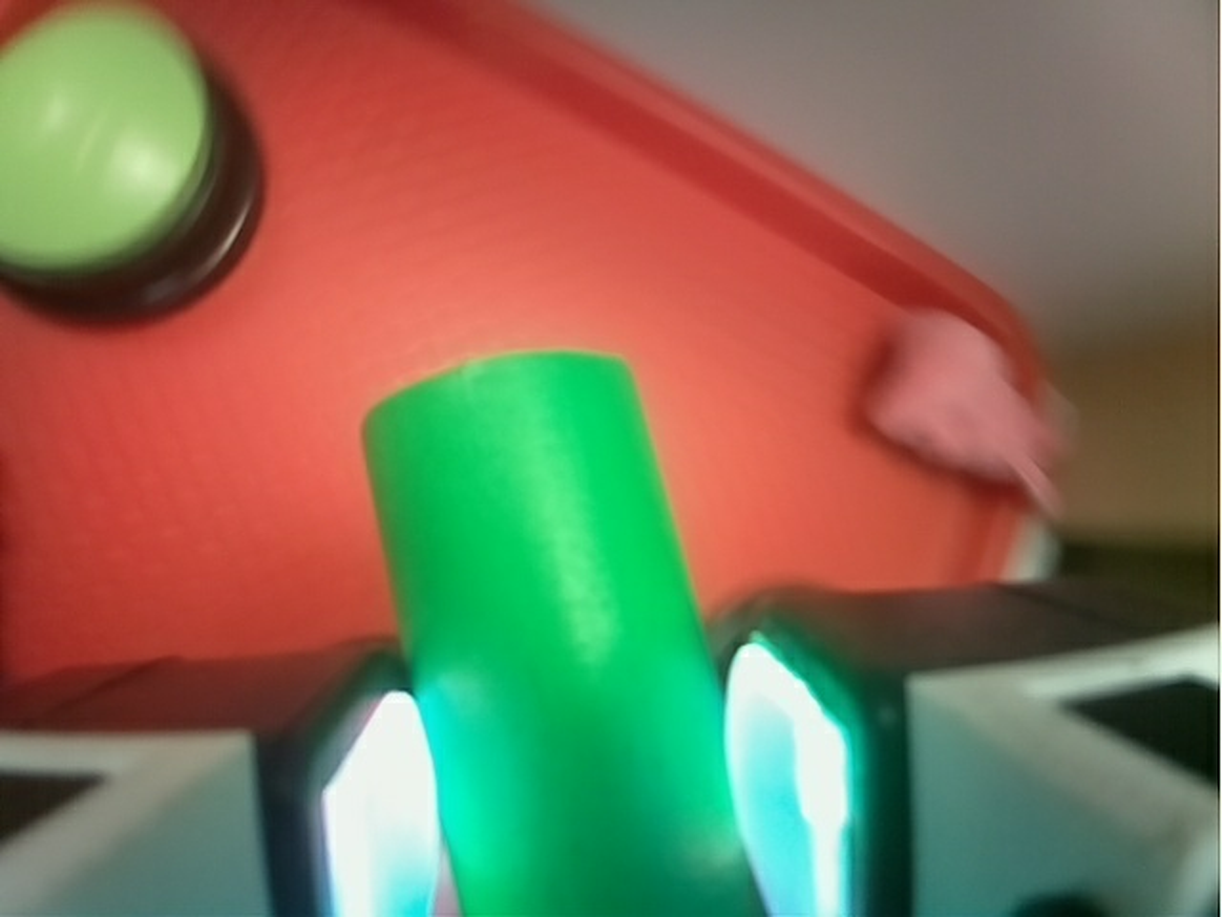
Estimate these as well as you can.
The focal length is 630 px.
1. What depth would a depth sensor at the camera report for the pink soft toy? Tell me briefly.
The pink soft toy sits 21.0cm from the camera.
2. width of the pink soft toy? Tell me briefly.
For the pink soft toy, the width is 4.2cm.
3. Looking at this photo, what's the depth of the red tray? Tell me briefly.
The camera sees the red tray at a depth of 20.2cm.
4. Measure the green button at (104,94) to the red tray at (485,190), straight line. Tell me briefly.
Straight-line distance, the green button at (104,94) to the red tray at (485,190): 10.8cm.
